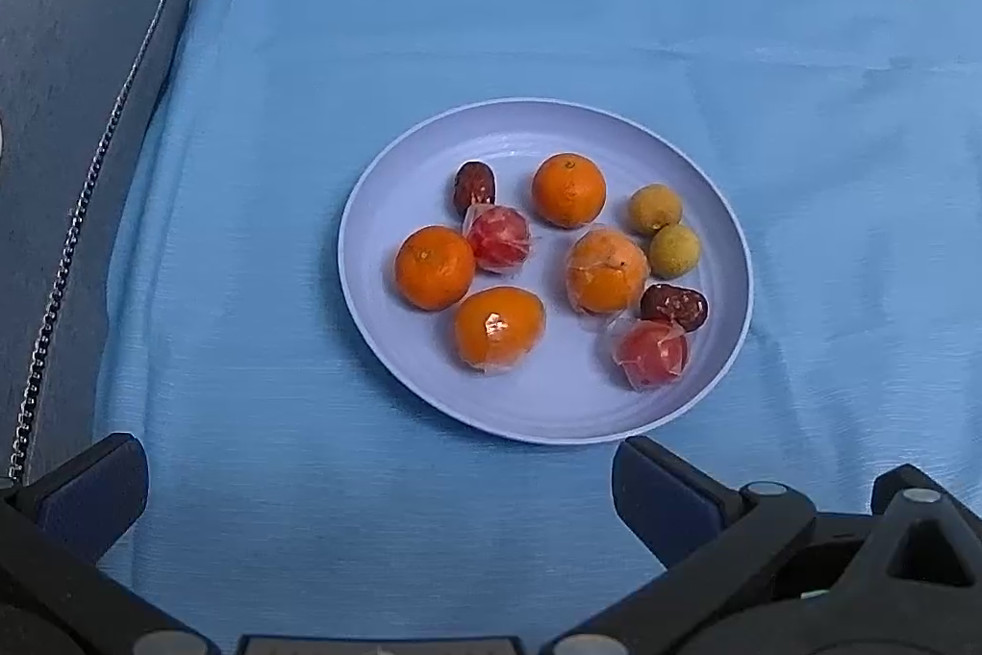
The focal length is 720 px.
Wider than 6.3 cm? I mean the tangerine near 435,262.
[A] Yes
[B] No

[B]

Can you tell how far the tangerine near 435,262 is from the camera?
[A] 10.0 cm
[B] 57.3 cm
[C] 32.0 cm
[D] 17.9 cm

[C]

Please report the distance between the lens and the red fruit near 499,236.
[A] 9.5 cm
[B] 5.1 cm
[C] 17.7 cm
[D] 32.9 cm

[D]

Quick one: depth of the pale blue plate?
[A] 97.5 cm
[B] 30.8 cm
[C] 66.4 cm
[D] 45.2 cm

[B]

